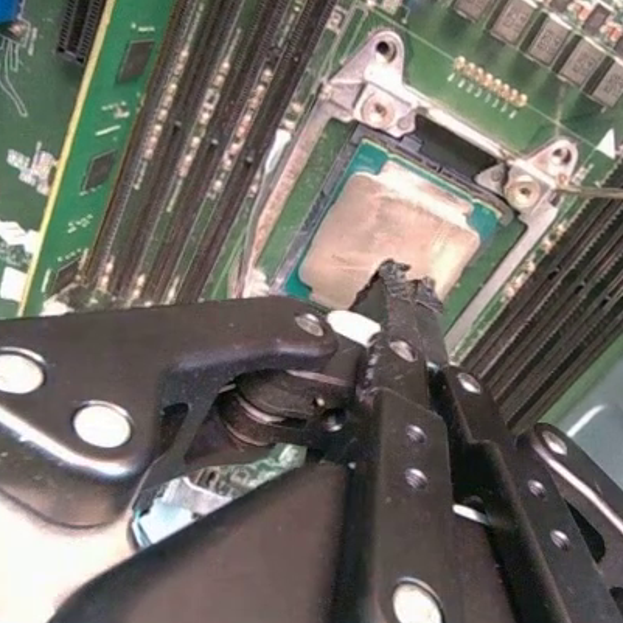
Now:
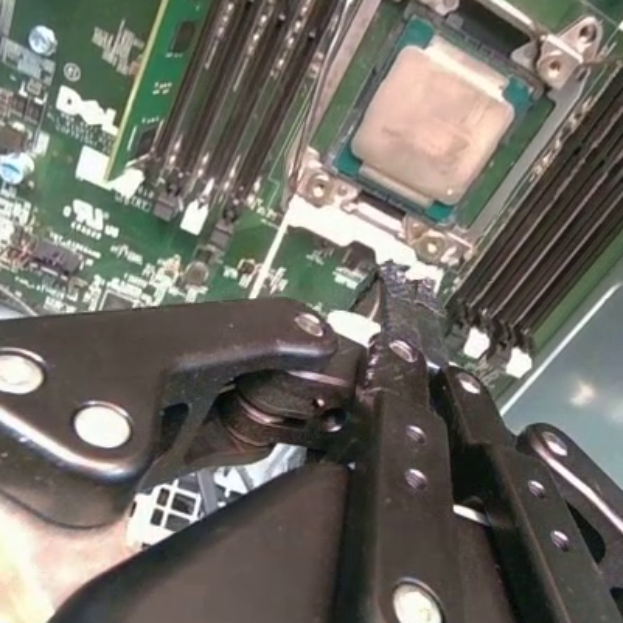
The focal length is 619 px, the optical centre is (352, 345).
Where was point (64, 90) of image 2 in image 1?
out of view
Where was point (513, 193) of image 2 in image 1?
[482, 314]
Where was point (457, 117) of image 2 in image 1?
[417, 243]
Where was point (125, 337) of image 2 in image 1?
on the gripper
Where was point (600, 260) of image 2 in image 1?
[579, 379]
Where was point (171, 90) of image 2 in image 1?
[94, 219]
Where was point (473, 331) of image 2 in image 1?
hidden
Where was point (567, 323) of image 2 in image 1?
hidden
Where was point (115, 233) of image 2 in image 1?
hidden
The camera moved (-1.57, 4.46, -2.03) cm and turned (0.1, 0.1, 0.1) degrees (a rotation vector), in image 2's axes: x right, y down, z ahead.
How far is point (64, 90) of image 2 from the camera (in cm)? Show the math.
Match in image 1: out of view, so can't triangulate
Estimated depth ≈ 20.1 cm
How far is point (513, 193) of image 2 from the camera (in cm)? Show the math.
Match in image 1: (482, 314)
Lens distortion: small
Corrected for the turn = (482, 314) rotated by (-0.1, -0.1, -0.1) degrees = (481, 315)
Shift in y = 315 − 193 = 122 px
Pixels from centre = 315 − 345 = -30 px
Depth = (focal length × move down − pixels from centre × move ahead) / shift = (619 × 4.46 − (-30) × (-2.03)) / 122 = (2760.74 − 60.9) / 122 = 2699.84 / 122 = 22.1 cm
